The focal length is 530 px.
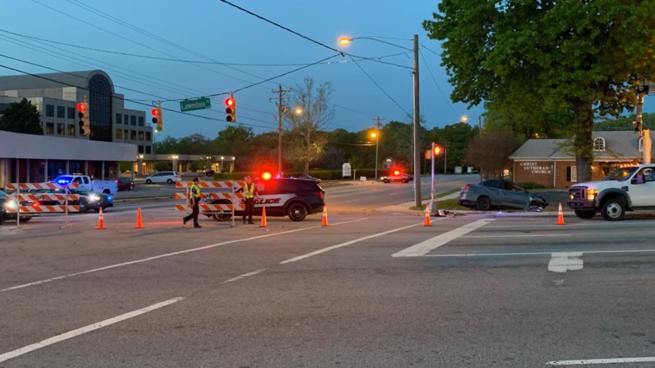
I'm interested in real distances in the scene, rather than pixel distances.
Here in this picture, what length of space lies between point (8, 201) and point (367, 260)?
14506mm

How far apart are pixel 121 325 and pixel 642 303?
6443 millimetres

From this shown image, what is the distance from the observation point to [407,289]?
301 inches

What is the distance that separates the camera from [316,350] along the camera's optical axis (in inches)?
200

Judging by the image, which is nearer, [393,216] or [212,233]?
[212,233]

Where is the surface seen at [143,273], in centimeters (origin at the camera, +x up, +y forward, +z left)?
(-157, 919, 321)

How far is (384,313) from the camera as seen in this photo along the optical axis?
6379 millimetres

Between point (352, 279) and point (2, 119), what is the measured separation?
247 feet

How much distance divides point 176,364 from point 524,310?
13.6ft

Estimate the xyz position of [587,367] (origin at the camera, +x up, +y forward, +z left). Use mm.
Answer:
(-1615, 4613, -2284)

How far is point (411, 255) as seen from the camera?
10.8 meters

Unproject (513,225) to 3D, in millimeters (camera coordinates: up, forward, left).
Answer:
(-1366, 17109, -6074)

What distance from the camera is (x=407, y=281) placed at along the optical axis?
27.1 feet

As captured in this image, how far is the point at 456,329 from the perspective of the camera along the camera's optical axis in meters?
5.71

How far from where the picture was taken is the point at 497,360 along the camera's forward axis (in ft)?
15.7

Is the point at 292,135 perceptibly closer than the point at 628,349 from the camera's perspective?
No

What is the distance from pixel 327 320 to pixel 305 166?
2332 inches

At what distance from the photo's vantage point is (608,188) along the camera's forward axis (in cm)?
1781

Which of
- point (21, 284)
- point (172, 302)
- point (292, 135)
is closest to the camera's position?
point (172, 302)

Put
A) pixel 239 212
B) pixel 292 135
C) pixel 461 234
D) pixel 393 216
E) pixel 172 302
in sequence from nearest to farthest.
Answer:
1. pixel 172 302
2. pixel 461 234
3. pixel 239 212
4. pixel 393 216
5. pixel 292 135

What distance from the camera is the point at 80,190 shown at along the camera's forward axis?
87.2 feet

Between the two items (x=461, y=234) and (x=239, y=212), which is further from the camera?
(x=239, y=212)

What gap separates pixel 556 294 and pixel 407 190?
134ft
